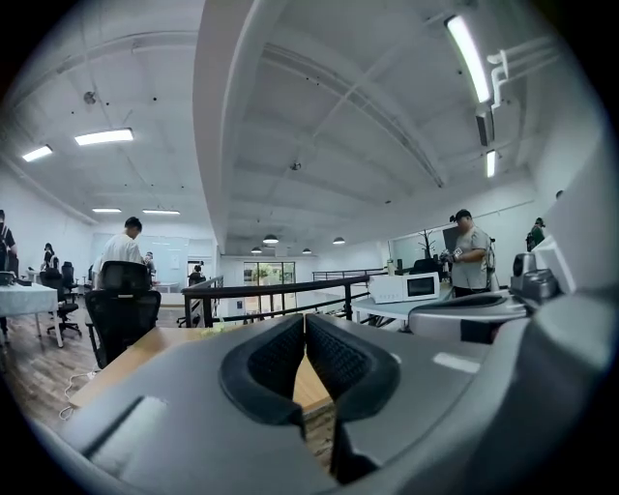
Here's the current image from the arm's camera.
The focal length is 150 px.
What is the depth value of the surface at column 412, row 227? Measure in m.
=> 4.99
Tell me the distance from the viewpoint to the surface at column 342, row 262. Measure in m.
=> 6.75
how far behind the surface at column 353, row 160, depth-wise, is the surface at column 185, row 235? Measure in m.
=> 1.13
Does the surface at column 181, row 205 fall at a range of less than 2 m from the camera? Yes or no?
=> no
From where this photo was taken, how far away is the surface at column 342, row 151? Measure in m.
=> 2.99
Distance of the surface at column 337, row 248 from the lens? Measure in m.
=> 7.03
